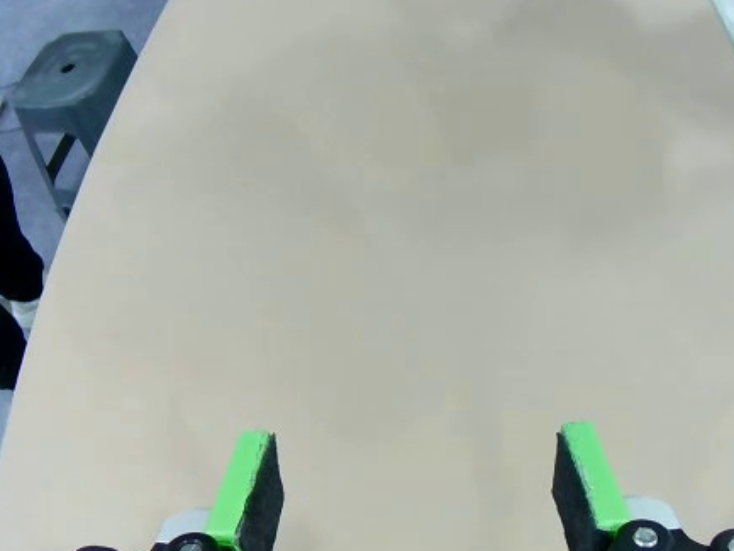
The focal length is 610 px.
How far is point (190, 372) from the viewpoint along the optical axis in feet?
1.27

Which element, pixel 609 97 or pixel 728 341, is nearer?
pixel 728 341

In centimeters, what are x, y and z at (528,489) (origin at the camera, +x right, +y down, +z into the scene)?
(9.2, 12.4, 33.4)

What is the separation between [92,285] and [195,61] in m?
0.24

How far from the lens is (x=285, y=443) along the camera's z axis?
0.36m

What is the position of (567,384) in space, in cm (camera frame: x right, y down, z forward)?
(12.4, 6.8, 36.5)

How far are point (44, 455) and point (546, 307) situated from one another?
35.0 cm

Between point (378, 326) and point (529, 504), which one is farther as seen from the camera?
point (378, 326)

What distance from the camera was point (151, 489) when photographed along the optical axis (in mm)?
347

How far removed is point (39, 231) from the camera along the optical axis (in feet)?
5.17

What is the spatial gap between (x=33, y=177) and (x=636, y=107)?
1.75 meters

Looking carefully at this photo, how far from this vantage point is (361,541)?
325mm

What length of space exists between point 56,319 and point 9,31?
7.829 ft

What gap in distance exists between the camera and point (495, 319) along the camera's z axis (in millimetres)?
391

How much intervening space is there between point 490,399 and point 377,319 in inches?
3.51

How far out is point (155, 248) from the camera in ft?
1.44

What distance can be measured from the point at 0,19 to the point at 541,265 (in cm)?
273.0

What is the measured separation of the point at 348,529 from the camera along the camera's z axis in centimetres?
33.0

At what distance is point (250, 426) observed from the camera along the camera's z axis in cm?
36.4

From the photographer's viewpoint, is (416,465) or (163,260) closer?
(416,465)

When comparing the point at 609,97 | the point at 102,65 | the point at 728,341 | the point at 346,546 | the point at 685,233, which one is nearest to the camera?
the point at 346,546

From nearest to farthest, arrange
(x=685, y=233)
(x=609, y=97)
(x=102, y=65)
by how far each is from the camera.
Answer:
(x=685, y=233), (x=609, y=97), (x=102, y=65)

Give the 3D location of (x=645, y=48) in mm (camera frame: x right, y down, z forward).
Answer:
(265, -222, 524)
